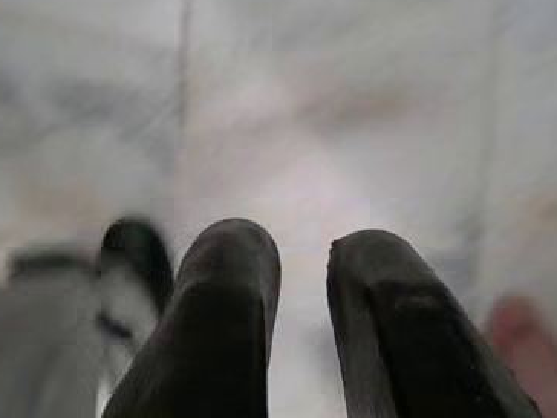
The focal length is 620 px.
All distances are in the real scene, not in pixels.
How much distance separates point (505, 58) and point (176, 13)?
1.102 ft

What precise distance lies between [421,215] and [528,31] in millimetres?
216

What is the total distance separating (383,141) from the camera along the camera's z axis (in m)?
0.638

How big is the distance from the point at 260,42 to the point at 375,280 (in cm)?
57.1

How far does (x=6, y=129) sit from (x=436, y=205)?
1.454ft

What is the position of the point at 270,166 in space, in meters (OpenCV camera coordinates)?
(-0.009, -0.044, 0.632)

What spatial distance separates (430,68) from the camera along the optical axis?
631 mm

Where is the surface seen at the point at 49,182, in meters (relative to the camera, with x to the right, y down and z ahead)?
(-0.230, -0.026, 0.620)

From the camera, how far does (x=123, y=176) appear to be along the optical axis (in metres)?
0.623

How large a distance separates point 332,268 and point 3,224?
0.600m

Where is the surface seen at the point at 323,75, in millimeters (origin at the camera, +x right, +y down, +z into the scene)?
(45, -134, 625)

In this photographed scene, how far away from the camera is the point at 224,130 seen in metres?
0.625

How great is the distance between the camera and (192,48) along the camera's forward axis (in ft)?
2.016

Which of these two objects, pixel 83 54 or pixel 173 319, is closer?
pixel 173 319

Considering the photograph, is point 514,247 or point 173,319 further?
point 514,247

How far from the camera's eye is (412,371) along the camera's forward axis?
6.1cm

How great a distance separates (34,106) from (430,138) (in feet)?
1.312

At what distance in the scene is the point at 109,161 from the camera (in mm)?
621

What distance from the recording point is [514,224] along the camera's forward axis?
67.2 centimetres

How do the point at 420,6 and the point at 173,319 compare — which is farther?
the point at 420,6

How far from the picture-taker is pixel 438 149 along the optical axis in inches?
25.33
